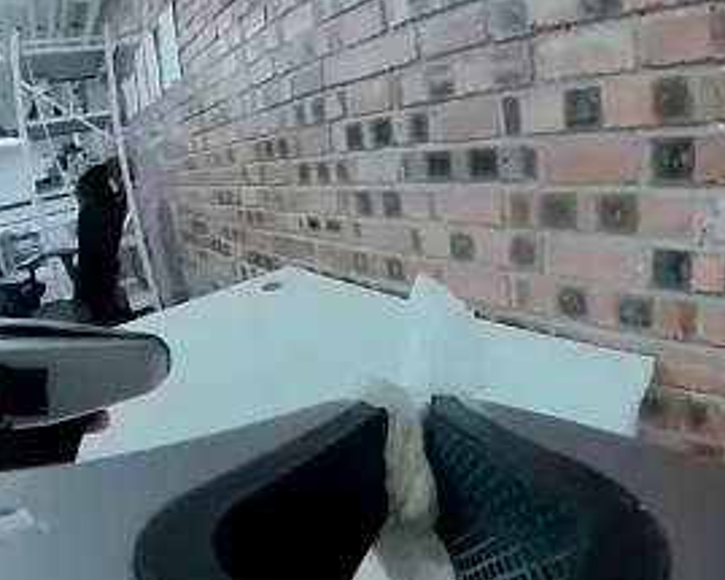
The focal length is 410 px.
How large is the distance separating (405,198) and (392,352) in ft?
0.799

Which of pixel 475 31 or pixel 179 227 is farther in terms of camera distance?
pixel 179 227

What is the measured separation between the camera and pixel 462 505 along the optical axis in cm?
9.8

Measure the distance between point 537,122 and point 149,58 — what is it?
1755 mm

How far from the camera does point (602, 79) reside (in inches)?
13.41

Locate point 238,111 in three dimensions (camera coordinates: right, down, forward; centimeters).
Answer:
(-33.4, -45.1, 98.0)

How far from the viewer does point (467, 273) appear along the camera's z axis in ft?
1.936

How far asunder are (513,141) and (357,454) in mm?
454

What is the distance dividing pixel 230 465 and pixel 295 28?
0.827 m

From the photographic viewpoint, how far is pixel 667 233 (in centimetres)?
35.4

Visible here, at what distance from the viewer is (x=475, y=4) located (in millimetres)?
410

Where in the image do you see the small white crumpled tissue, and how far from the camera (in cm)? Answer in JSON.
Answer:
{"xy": [419, 338], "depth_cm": 12.2}

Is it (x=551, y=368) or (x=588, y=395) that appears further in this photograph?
(x=551, y=368)

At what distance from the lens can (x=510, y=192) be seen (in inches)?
19.04

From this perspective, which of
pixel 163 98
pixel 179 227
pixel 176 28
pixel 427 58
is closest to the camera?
pixel 427 58

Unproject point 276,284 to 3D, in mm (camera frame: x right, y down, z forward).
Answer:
(-186, -9, 883)

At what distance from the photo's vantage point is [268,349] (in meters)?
0.623

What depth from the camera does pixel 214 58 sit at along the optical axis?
1005mm
